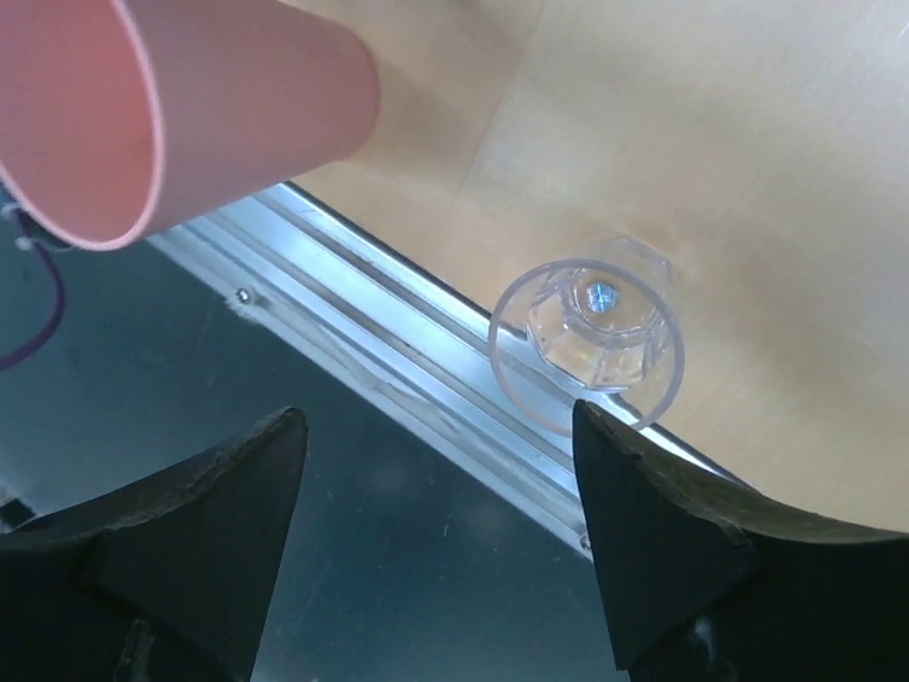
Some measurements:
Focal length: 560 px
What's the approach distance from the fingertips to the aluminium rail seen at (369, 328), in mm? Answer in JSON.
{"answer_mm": 118}
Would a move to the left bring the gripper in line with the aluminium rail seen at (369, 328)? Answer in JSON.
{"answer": true}
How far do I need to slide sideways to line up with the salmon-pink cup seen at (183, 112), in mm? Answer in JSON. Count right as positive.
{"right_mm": -65}
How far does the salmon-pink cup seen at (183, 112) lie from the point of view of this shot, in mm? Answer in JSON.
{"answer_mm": 143}
